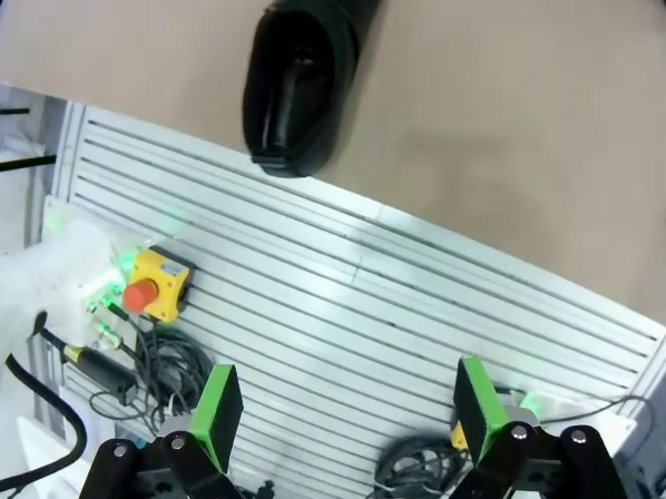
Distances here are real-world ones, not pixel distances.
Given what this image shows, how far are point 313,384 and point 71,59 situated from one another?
21.59 inches

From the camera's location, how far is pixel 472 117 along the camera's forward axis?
1.050ft

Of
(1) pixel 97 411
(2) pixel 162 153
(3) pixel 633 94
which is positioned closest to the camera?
(3) pixel 633 94

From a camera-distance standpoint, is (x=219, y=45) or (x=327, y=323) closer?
(x=219, y=45)

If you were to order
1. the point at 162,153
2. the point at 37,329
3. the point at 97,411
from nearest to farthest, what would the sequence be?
the point at 37,329
the point at 162,153
the point at 97,411

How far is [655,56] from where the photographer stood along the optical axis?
264mm

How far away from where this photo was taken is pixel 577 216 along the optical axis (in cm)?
32.4

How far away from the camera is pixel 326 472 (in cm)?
62.4

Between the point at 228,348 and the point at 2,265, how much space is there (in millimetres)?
352

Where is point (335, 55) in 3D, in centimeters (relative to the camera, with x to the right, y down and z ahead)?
(0.1, -12.7, 24.4)

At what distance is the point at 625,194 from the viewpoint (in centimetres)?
30.8

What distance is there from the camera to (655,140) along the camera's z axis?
0.943 feet

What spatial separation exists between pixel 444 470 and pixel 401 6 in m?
0.624

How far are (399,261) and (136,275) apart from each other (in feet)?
1.163

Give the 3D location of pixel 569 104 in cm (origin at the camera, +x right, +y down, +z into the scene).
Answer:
(20.8, -12.9, 29.9)

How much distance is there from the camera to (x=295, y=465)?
0.630 metres

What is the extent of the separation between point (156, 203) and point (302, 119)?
355 mm

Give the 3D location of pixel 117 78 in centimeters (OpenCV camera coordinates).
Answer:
(-23.1, -18.3, 36.4)

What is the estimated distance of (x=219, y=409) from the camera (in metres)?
0.117

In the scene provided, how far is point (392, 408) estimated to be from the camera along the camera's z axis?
565 millimetres

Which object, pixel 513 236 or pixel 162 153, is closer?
pixel 513 236

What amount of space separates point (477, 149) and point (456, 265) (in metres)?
0.199
